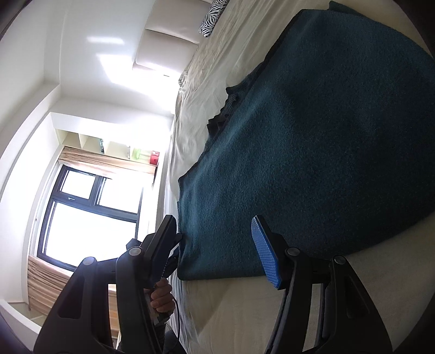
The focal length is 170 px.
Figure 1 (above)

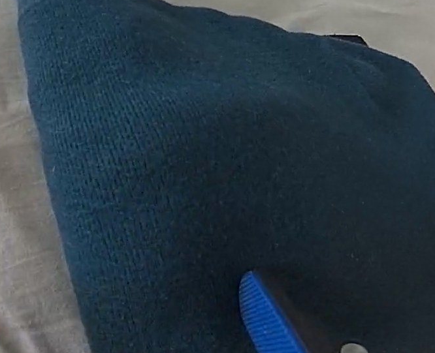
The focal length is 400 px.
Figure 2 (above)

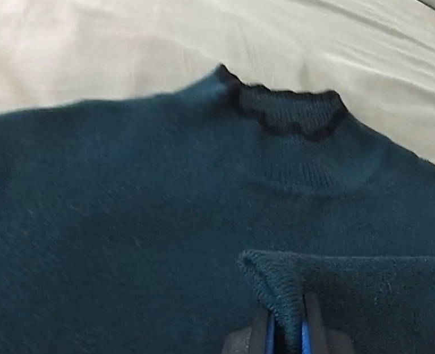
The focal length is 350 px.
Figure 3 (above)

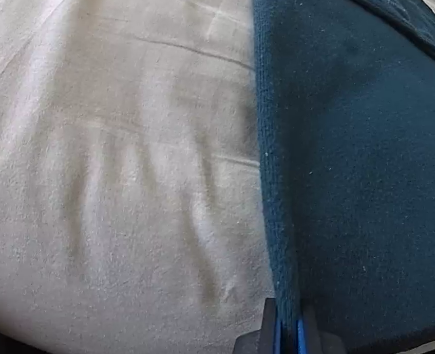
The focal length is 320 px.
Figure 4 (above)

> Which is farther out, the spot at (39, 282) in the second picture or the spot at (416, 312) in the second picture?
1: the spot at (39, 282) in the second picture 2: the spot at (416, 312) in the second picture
2
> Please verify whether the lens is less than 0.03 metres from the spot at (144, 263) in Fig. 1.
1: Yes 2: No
2
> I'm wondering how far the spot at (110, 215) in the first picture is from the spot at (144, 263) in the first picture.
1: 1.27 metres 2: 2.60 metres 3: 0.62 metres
2
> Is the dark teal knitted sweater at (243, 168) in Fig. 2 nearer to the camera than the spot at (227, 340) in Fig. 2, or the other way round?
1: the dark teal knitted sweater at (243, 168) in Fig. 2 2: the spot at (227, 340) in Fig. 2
2
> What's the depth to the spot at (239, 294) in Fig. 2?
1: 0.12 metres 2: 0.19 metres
1
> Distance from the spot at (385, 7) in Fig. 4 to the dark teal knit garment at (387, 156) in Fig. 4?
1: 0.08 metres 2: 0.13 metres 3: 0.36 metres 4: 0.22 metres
4
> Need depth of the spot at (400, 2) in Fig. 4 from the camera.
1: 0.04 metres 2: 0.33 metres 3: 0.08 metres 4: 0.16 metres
2
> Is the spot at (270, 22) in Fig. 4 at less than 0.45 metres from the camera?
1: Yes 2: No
1
